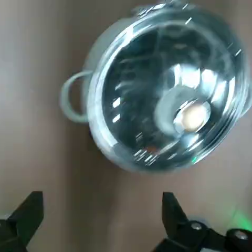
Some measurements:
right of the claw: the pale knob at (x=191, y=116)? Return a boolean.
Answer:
True
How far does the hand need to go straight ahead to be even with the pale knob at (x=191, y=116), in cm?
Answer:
Roughly 11.8 cm.
